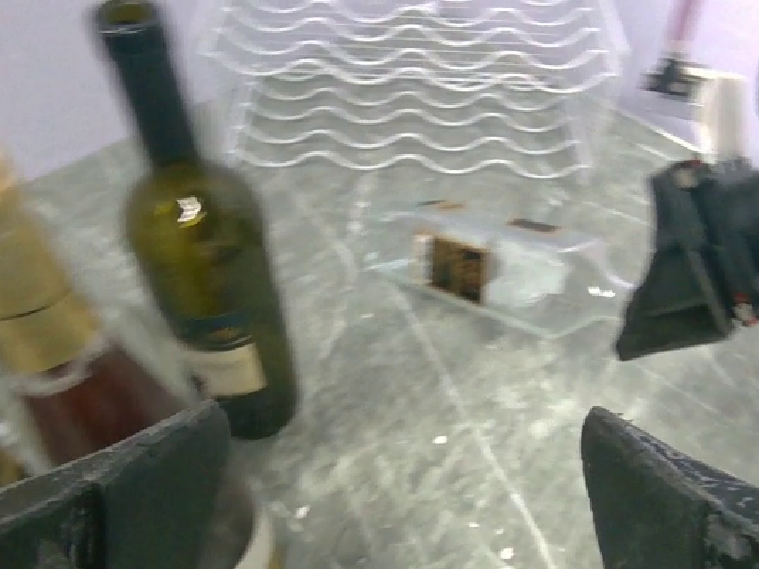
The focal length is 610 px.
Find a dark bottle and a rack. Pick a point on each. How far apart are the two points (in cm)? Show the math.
Dark bottle: pixel (193, 211), depth ≈ 29.4 cm
Rack: pixel (356, 109), depth ≈ 69.0 cm
Offset in the image plane ≈ 20.4 cm
Depth offset = 69.0 − 29.4 = 39.6 cm
Straight-line distance = √(offset in the image plane² + depth offset²) = √(20.4² + 39.6²) = 44.5 cm
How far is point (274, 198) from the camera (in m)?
0.602
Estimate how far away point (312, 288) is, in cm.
53.8
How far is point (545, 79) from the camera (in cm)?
67.2
